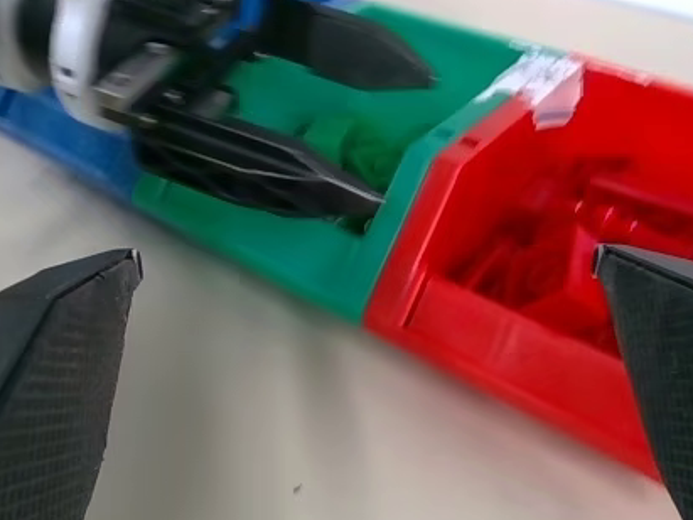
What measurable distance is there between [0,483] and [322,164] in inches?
6.01

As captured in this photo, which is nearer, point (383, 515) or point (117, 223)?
point (383, 515)

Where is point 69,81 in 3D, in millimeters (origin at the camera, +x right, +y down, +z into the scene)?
(-94, -61, 221)

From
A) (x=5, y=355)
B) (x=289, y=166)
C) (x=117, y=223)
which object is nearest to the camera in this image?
(x=5, y=355)

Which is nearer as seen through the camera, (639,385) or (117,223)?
(639,385)

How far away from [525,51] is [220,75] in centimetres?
16.2

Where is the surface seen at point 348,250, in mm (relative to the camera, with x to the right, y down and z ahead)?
(0, -4, 250)

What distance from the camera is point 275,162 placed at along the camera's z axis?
20.2 cm

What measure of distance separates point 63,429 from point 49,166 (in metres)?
0.328

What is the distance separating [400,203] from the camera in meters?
0.241

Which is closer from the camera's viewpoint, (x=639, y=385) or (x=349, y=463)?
(x=639, y=385)

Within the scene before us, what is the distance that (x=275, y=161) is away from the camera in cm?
20.3

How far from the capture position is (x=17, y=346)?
0.220 ft

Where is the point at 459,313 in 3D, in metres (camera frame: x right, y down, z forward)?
(0.039, 0.018, 0.236)

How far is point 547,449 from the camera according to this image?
0.232 meters

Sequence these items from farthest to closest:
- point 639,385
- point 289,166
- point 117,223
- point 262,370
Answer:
1. point 117,223
2. point 262,370
3. point 289,166
4. point 639,385

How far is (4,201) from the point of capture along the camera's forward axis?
0.339m

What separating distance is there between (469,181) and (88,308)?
0.603ft

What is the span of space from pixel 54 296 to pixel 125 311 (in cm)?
2.1

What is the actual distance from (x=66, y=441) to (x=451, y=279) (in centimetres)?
20.0

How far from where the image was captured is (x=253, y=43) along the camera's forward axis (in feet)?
0.861

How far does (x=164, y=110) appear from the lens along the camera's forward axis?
207 millimetres

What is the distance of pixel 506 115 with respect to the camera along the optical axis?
10.58 inches
